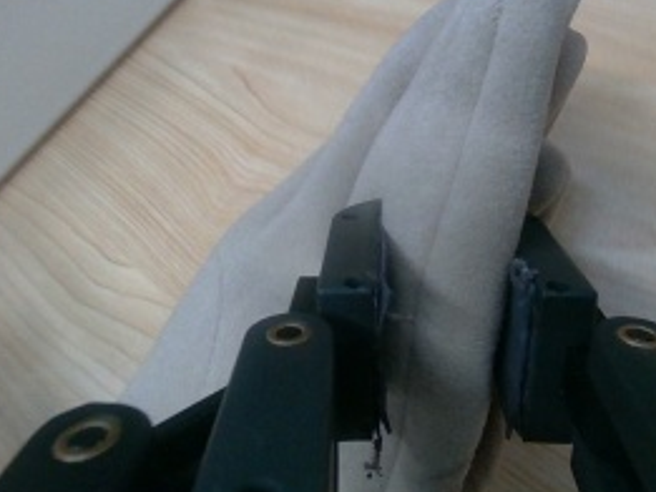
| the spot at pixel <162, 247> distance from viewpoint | 21.6 cm |
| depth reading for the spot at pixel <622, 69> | 17.2 cm |
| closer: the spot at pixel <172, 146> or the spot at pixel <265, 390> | The spot at pixel <265, 390> |
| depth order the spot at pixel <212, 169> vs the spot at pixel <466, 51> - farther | The spot at pixel <212, 169> |
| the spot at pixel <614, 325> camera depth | 7.0 cm |
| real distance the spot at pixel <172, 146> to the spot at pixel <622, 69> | 18.0 cm |
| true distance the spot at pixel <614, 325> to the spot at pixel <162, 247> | 17.8 cm |
